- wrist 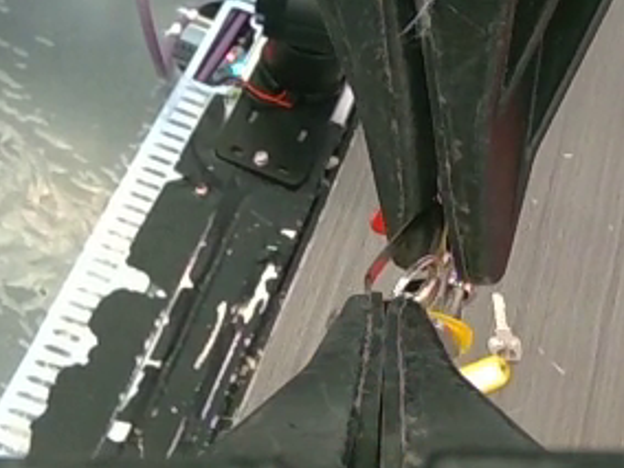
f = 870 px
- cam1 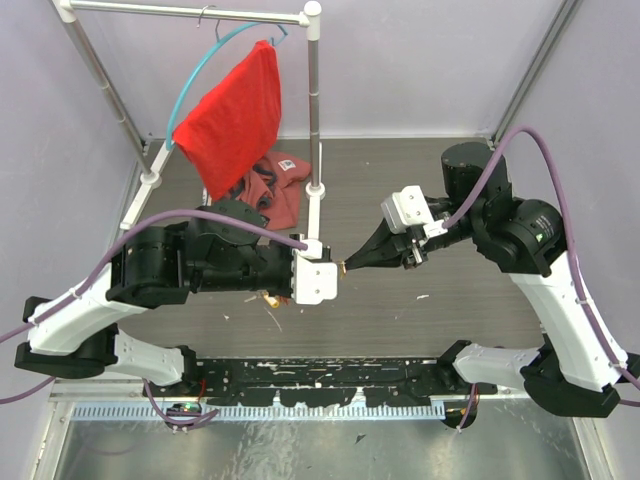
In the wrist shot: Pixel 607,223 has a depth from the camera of 669 millimetres.
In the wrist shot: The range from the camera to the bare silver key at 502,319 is 620 millimetres.
